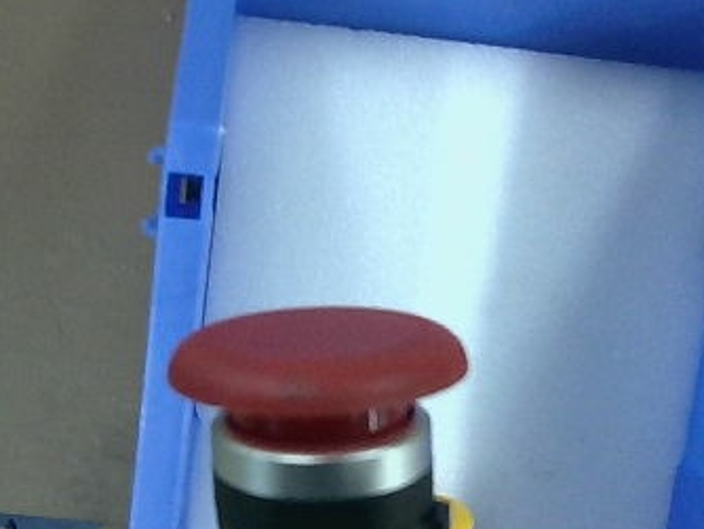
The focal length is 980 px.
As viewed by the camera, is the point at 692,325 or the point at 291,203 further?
the point at 692,325

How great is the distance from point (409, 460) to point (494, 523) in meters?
0.23

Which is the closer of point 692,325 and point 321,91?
point 321,91

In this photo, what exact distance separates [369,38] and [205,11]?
9.6 cm

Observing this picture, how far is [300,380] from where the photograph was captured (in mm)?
134

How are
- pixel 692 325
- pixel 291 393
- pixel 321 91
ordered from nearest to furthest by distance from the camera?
pixel 291 393 → pixel 321 91 → pixel 692 325

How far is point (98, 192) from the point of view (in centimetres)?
35.3

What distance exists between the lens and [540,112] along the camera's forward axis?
34.3 centimetres

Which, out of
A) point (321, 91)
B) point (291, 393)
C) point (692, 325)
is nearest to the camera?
point (291, 393)

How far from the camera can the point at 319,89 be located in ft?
1.09

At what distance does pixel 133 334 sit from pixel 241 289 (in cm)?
5.4

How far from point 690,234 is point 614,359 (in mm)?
50

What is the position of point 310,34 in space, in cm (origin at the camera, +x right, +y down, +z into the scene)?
(-1.4, -7.6, 33.0)

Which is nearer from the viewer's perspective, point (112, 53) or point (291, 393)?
point (291, 393)

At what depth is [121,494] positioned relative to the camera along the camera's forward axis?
364mm

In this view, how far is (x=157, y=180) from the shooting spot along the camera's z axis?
0.35 m

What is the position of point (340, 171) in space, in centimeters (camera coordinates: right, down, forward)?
(-0.4, -3.1, 33.5)

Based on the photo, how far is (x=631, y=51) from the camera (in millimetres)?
342

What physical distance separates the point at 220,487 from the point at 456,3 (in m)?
0.22

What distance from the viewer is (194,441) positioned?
0.23 metres

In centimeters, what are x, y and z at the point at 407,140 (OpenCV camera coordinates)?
(1.8, -4.2, 33.7)

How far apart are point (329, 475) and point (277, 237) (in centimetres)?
20.6

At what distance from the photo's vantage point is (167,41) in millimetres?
351
